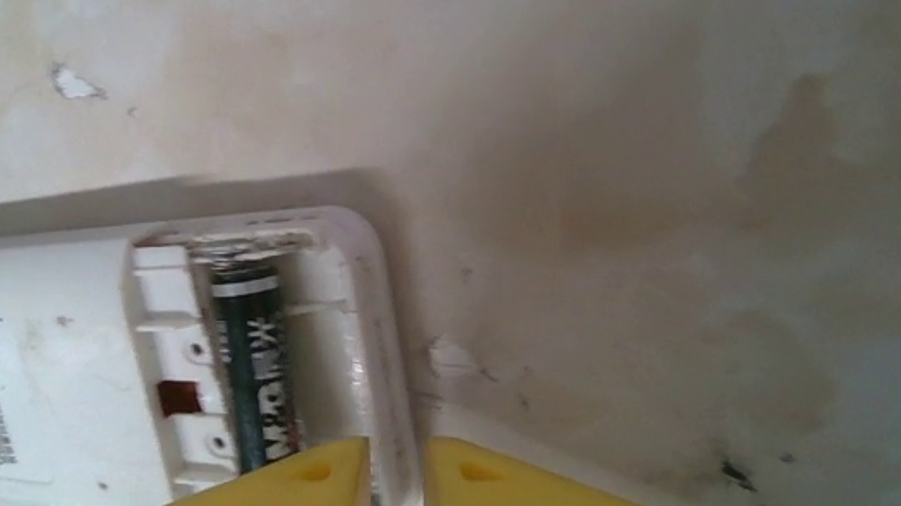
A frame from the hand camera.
In the direction the gripper is pointing, how far off is the battery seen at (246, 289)? Tell me briefly. Still 0.017 meters.
What left-right shift would put the TCP in line with the battery? Tell me briefly. Maybe 0.022 meters left.
Self-check: in my camera frame, up or down to aim at the battery? Answer in a sentence. Shift up, then it points at the battery.
